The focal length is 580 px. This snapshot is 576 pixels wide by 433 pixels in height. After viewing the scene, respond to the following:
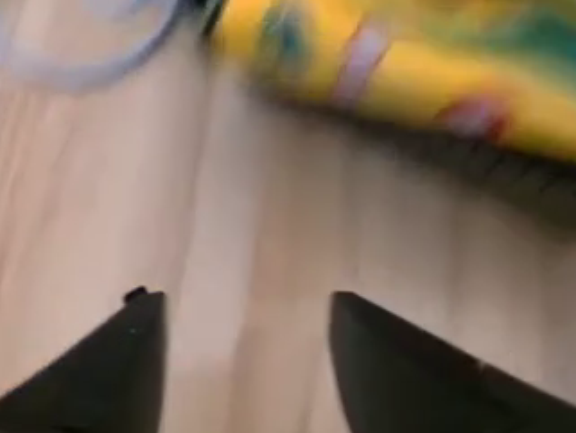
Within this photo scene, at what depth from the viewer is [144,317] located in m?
0.09

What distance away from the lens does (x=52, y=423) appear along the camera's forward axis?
0.189 ft

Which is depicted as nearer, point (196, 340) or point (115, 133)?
point (196, 340)

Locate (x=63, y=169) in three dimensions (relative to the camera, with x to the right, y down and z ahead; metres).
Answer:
(-0.088, -0.018, 0.217)

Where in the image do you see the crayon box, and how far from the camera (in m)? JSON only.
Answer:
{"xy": [429, 45], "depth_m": 0.141}

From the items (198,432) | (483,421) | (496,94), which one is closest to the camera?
(483,421)

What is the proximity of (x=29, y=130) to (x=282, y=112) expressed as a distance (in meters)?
0.10

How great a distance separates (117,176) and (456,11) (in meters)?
0.13

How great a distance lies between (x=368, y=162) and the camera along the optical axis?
8.51 inches

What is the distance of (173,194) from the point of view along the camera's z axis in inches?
8.36

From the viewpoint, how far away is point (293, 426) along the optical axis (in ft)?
0.60

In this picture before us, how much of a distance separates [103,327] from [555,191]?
0.570 feet

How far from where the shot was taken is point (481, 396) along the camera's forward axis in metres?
0.07

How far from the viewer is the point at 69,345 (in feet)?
0.63

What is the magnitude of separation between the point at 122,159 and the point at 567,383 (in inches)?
6.55

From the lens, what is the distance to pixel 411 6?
0.15 metres

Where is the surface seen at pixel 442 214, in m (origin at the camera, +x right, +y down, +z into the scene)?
(0.051, -0.001, 0.208)

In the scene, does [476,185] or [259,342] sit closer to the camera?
[259,342]
